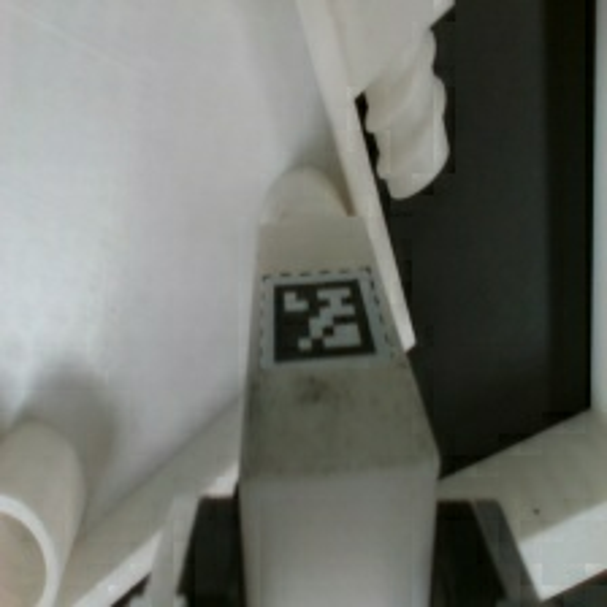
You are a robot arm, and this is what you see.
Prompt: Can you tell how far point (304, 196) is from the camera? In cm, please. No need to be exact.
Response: Depth: 14cm.

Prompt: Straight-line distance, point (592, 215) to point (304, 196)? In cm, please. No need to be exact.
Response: They're about 11cm apart.

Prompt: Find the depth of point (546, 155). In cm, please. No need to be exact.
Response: Estimated at 16cm.

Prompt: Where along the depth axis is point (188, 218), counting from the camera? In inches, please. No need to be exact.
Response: It's about 6in away.

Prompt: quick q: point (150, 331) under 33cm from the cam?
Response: yes

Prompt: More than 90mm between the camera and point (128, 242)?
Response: yes

